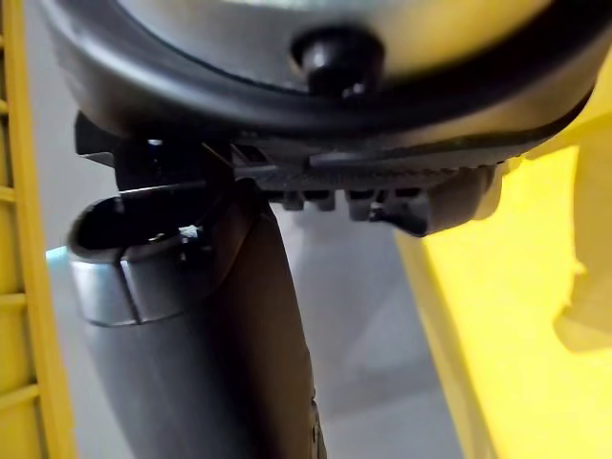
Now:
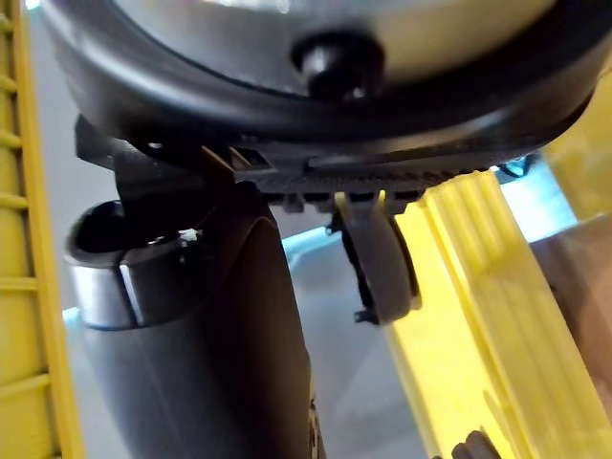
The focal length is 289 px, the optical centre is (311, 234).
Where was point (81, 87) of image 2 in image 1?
on the gripper
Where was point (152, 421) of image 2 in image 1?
moved
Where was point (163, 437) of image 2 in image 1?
moved
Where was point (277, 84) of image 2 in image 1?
moved
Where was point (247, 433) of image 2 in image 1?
on the gripper
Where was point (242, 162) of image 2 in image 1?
on the gripper
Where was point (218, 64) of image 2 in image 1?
moved
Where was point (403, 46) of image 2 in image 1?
moved
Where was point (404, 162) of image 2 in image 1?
on the gripper
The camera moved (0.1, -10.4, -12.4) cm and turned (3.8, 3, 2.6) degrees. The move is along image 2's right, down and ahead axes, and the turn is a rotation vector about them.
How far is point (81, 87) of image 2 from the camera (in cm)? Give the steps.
Same point in image 1: it moves with the camera, so can't triangulate
Estimated depth ≈ 5.5 cm
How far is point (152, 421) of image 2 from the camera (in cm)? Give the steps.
Same point in image 1: it moved, so can't triangulate
Estimated depth ≈ 5.5 cm
